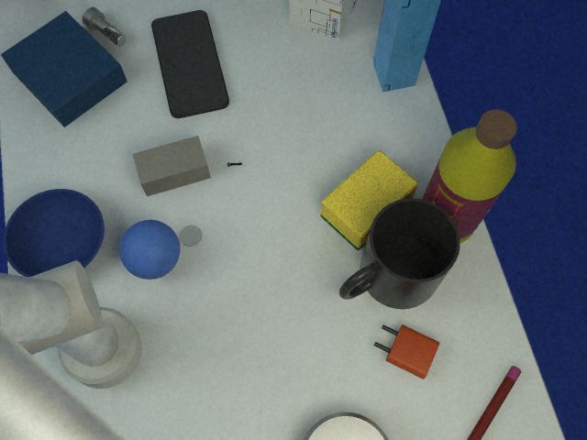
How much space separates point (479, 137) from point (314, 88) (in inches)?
10.97

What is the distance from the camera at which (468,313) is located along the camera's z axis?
2.178 ft

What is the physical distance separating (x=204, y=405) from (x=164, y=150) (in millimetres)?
268

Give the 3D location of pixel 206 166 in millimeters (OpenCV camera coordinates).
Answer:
(-92, -57, 696)

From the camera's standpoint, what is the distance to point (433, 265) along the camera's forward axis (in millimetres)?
680

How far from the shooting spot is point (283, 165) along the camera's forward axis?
729mm

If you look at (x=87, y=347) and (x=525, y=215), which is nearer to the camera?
(x=87, y=347)

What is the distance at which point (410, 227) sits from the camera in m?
0.671

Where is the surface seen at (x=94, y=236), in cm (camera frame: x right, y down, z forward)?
(-20.9, 1.7, 68.6)

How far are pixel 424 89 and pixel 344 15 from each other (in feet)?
0.423

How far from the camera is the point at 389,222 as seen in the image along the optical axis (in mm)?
653

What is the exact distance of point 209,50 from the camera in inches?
30.70

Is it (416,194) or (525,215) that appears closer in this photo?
(416,194)

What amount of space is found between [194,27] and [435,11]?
29.7 cm

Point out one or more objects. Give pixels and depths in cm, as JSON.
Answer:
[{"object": "block", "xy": [171, 166], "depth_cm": 69.4}, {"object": "ball", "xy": [149, 249], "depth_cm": 62.9}, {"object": "sponge", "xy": [366, 197], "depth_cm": 67.0}, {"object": "bolt", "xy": [103, 26], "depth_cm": 77.9}]

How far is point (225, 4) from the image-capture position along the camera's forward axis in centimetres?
81.8

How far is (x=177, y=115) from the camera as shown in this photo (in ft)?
2.448

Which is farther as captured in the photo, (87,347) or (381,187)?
(381,187)
